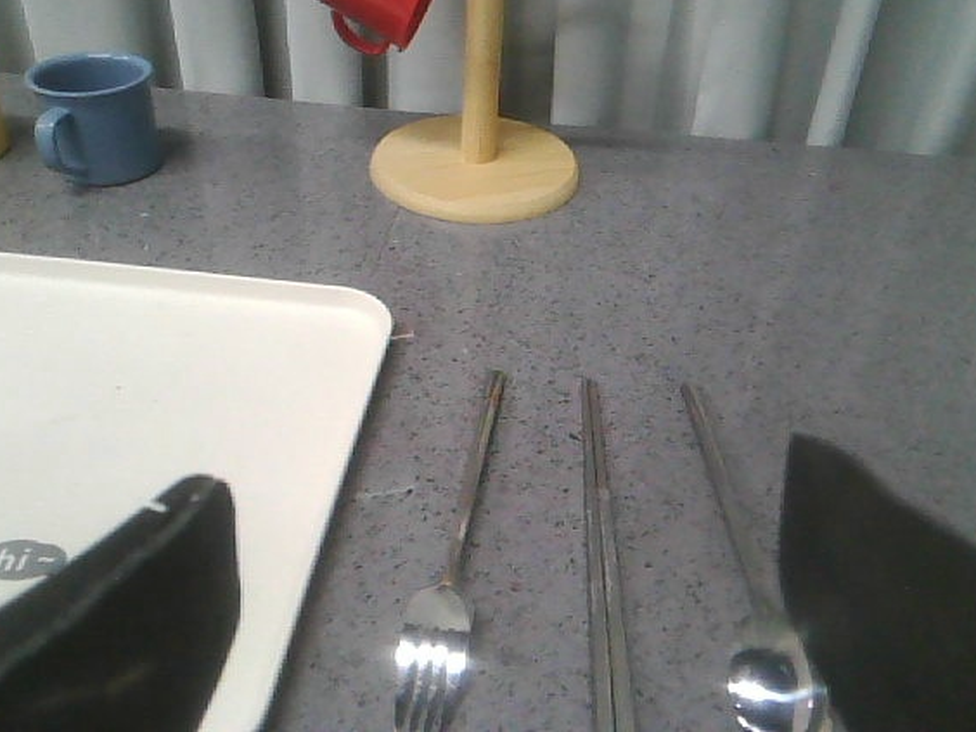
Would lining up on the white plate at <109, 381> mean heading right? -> no
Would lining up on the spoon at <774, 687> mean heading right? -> yes
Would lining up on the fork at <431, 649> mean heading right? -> no
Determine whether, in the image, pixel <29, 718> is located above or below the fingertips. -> below
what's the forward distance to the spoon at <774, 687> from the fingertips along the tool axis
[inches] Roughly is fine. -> ~5 in
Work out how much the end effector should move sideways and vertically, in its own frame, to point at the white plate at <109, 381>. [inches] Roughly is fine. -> 8 in left, then 4 in down
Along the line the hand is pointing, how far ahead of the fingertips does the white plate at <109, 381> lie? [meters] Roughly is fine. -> ~0.27 m
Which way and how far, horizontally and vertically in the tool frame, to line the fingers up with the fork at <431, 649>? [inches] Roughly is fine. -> 1 in left, then 6 in down
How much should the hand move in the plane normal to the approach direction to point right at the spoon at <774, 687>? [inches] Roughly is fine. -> 4 in right, then 6 in down
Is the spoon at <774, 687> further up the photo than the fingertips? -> no
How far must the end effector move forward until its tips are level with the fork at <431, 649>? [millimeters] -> ~142 mm
